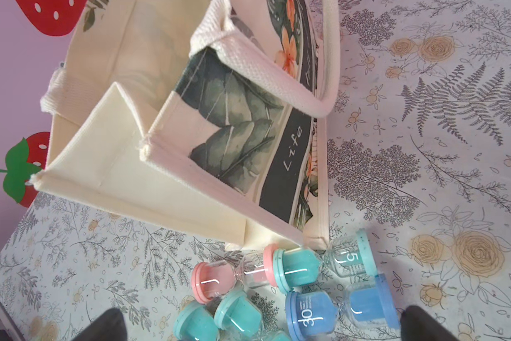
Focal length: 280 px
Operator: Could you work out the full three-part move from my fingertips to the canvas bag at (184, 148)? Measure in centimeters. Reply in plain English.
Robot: The hand-frame displacement from the fingertips to the canvas bag is 4.1 centimeters left, 3.2 centimeters up and 7.0 centimeters forward.
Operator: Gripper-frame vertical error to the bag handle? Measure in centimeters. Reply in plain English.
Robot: Relative to where the jaws point in the wrist view, the bag handle is 8.1 centimeters up.
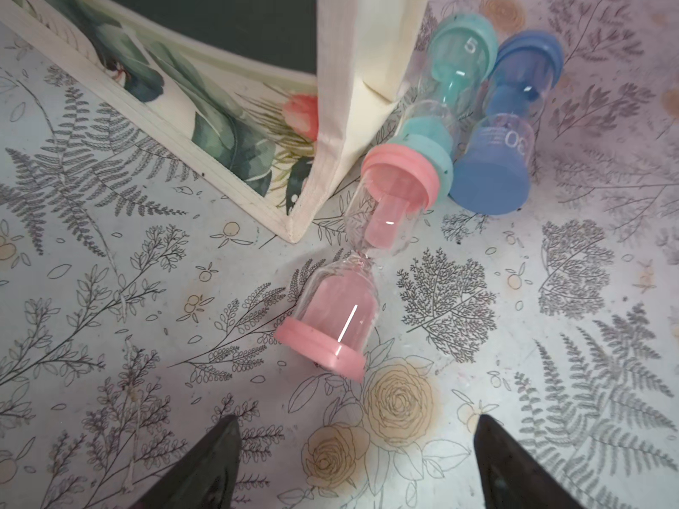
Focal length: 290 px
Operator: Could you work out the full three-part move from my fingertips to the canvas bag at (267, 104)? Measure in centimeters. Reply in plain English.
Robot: The hand-frame displacement from the fingertips to the canvas bag is 3.9 centimeters left, 9.0 centimeters up and 7.4 centimeters forward.
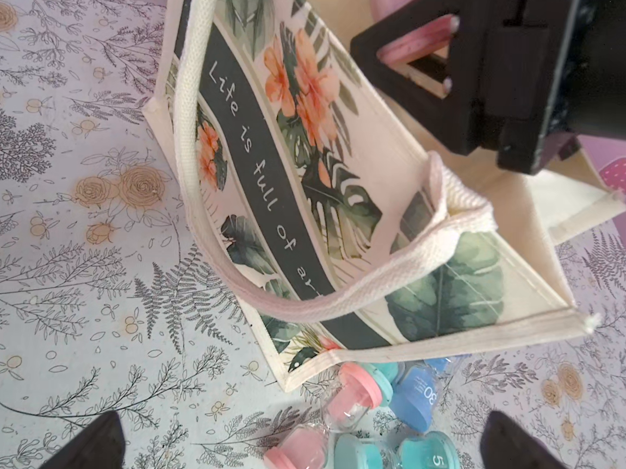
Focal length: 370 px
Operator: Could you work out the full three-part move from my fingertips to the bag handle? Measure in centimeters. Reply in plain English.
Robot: The hand-frame displacement from the fingertips to the bag handle is 5.0 centimeters right, 3.6 centimeters up and 4.3 centimeters forward.
